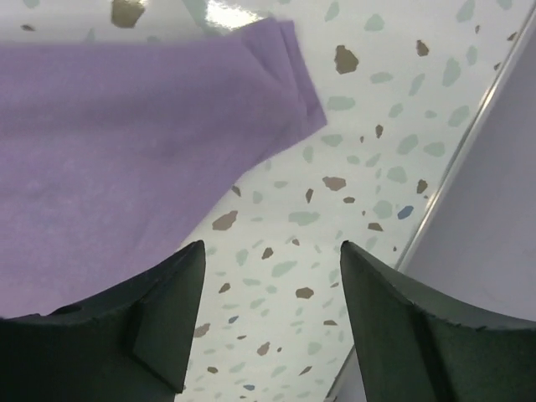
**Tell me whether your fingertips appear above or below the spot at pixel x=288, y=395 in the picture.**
above

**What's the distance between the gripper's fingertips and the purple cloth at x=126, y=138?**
around 121mm

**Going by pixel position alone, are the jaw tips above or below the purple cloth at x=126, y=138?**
below

